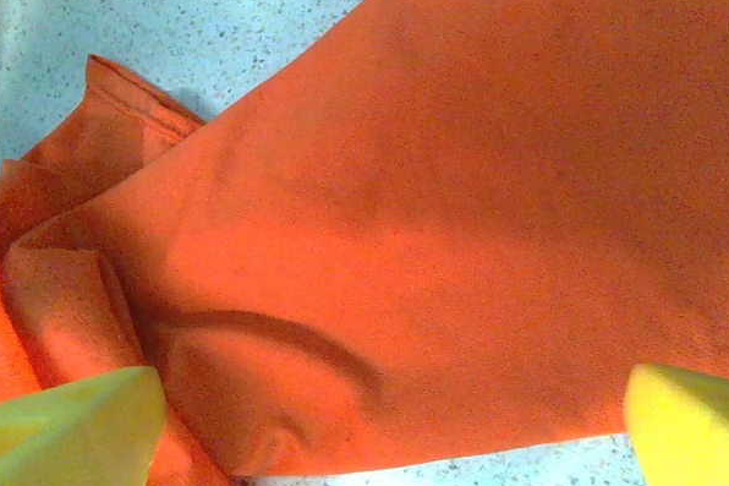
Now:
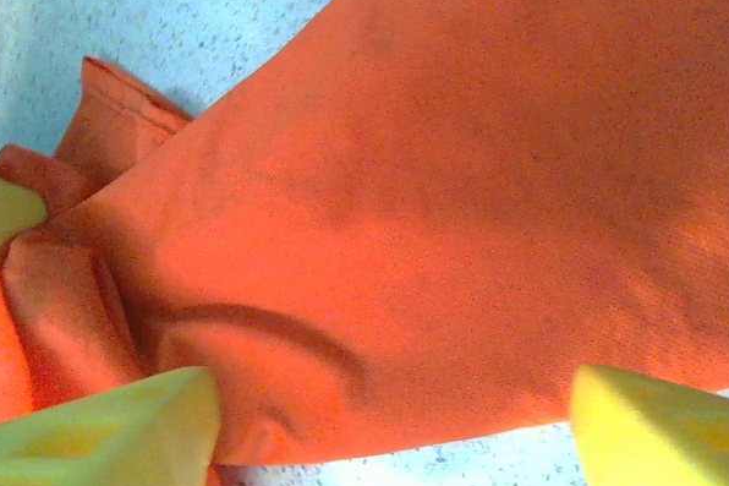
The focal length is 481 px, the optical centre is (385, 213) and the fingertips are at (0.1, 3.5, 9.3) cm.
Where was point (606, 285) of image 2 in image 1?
[630, 304]
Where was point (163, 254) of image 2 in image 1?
[173, 258]
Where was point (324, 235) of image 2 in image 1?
[341, 244]
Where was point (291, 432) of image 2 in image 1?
[303, 442]
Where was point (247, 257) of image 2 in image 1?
[261, 263]
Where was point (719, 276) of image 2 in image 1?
out of view
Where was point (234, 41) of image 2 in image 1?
[256, 32]
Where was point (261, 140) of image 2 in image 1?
[280, 143]
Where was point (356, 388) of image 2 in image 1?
[371, 400]
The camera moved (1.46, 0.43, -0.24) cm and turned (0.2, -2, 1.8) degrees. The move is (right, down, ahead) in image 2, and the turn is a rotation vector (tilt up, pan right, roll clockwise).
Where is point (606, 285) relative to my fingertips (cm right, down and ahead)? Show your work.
Same point in image 1: (630, 304)
Lens distortion: small
Corrected for the turn = (630, 304) rotated by (-0.2, 2, -1.8) degrees = (655, 299)
Shift in x = 655 − 606 = 49 px
Pixels from centre = 655 − 385 = 270 px
Depth = (focal length × move right − pixels from centre × move ahead) ÷ shift = (481 × 1.46 − 270 × (-0.24)) ÷ 49 = (702.26 − (-64.8)) ÷ 49 = 767.06 ÷ 49 = 15.7 cm
Right of the camera = (x − centre x) × depth ÷ focal length = (606 − 385) × 15.7 ÷ 481 = 7.2 cm
Down from the camera = (y − centre y) × depth ÷ focal length = (285 − 213) × 15.7 ÷ 481 = 2.4 cm
Offset = (right, down, depth) − fingertips = (7.2, 2.4, 15.7) − (0.1, 3.5, 9.3) = (7.1, -1.1, 6.4) cm
Would closing now pinch that exact spot? no
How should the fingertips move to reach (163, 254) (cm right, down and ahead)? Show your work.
Same point in image 1: (173, 258)
Lens distortion: small
Corrected for the turn = (173, 258) rotated by (-0.2, 2, -1.8) degrees = (194, 265)
Shift in x = 194 − 163 = 31 px
Pixels from centre = 194 − 385 = -191 px
Depth = (focal length × move right − pixels from centre × move ahead) ÷ shift = (481 × 1.46 − (-191) × (-0.24)) ÷ 31 = (702.26 − 45.84) ÷ 31 = 656.42 ÷ 31 = 21.2 cm
Right of the camera = (x − centre x) × depth ÷ focal length = (163 − 385) × 21.2 ÷ 481 = -9.8 cm
Down from the camera = (y − centre y) × depth ÷ focal length = (254 − 213) × 21.2 ÷ 481 = 1.8 cm
Offset = (right, down, depth) − fingertips = (-9.8, 1.8, 21.2) − (0.1, 3.5, 9.3) = (-9.9, -1.7, 11.9) cm
Would closing now pinch that exact spot? no
